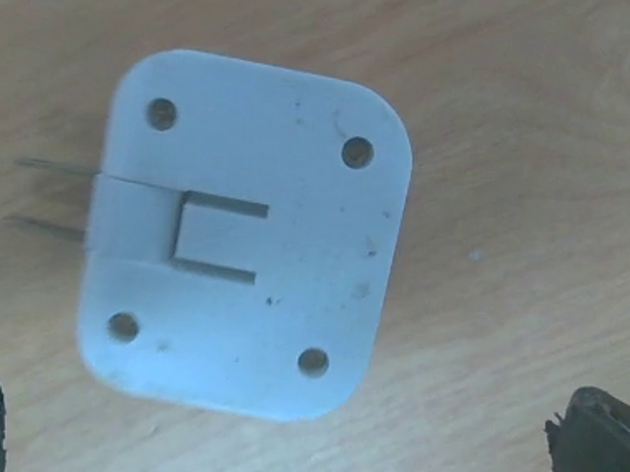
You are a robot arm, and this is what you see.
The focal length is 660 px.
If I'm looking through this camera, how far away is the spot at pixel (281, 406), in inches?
4.9 inches.
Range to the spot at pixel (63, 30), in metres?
0.125 metres.
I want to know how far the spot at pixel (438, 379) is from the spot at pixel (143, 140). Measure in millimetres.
79 millimetres.
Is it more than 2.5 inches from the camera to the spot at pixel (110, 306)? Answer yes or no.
Yes.
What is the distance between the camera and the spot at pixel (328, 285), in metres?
0.121 metres.
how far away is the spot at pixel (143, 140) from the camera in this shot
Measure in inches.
4.5 inches.
